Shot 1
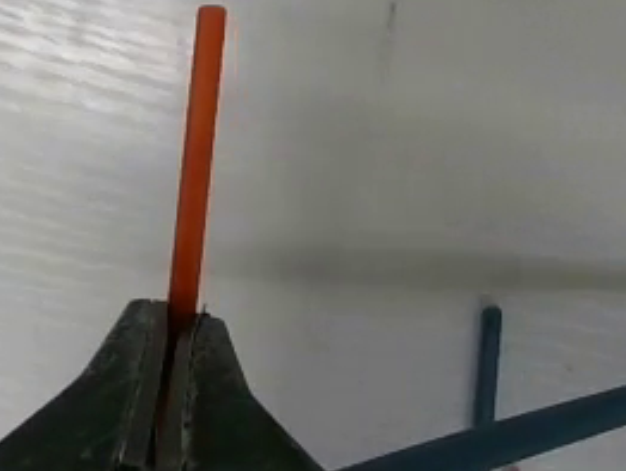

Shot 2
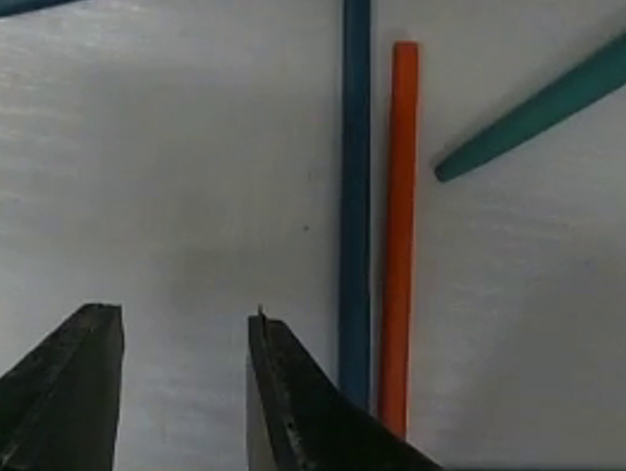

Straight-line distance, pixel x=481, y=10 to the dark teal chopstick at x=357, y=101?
Approximately 26 mm.
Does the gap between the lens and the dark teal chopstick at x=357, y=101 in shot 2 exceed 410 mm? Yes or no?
No.
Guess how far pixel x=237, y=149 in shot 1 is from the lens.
Approximately 199 mm.
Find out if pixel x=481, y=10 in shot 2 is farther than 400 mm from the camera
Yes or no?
No.
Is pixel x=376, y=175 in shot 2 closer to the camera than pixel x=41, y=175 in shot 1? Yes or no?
Yes.
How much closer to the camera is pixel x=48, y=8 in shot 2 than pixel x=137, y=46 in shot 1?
35 mm.
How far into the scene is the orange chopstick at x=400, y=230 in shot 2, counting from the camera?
Approximately 172 mm.
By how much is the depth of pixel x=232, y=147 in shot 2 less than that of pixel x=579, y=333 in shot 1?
43 mm.
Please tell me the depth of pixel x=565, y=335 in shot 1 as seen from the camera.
Approximately 212 mm.
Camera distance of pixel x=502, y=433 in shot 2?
Approximately 190 mm.
